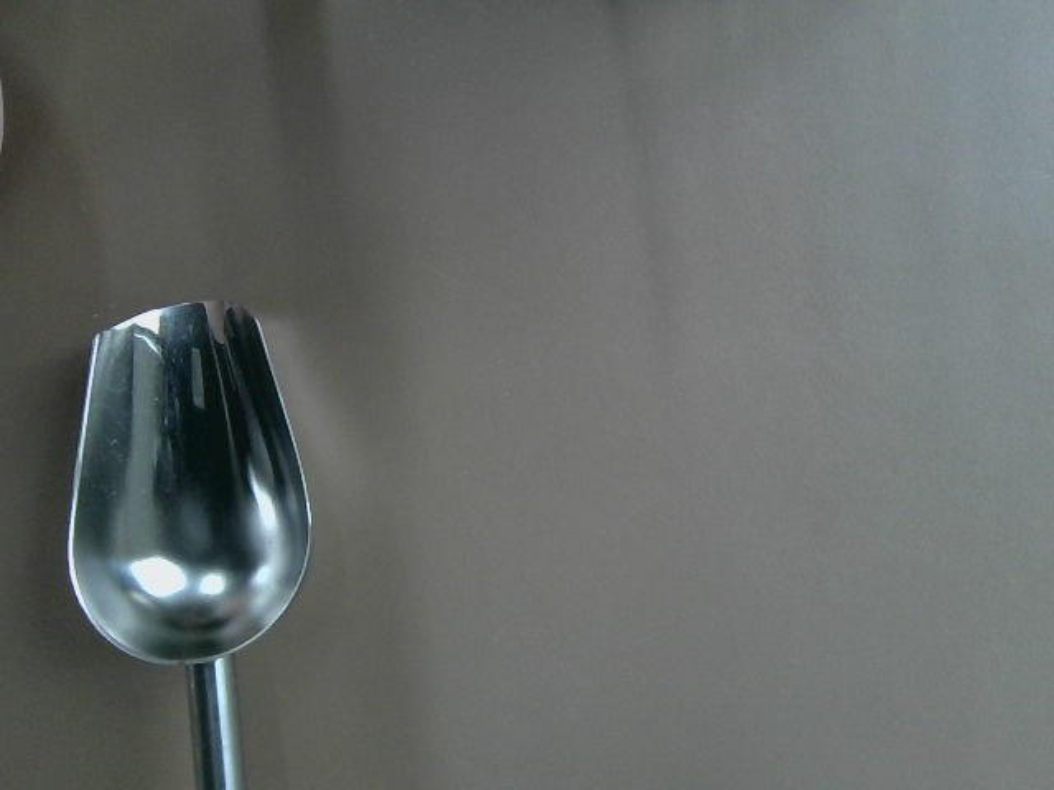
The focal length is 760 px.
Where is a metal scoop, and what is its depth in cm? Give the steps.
Location: (191, 517)
Opposite edges: (69, 532), (308, 554)
Span in the image = sqrt((308 - 69)^2 + (554 - 532)^2) = 240 px
Real span: about 9.4 cm
Distance = focal length * real span / span in the image = 760 * 9.4 / 240 = 29.8 cm
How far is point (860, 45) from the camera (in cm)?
32.8
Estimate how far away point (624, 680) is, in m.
0.344
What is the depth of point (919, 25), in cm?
32.7
